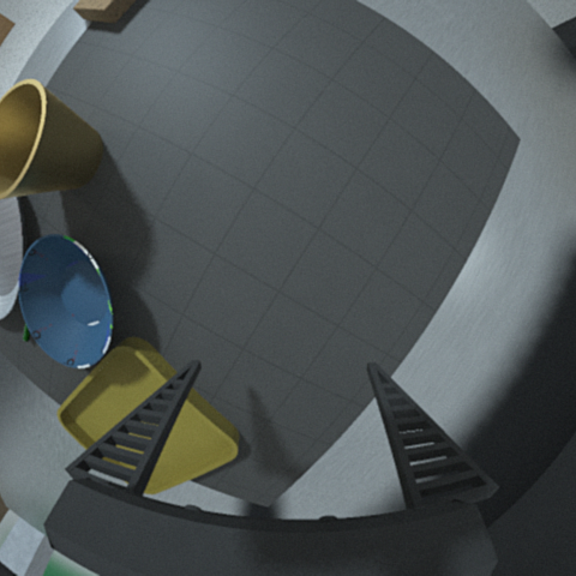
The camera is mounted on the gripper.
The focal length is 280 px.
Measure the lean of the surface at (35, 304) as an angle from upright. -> 32 deg.
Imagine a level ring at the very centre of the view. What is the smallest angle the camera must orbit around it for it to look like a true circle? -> 14 deg.
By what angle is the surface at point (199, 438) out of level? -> 0 deg.
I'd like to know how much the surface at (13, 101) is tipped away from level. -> 82 deg.
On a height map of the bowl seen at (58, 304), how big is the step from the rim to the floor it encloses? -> 3.2 centimeters.
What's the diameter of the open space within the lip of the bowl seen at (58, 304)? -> 9.6 centimeters.
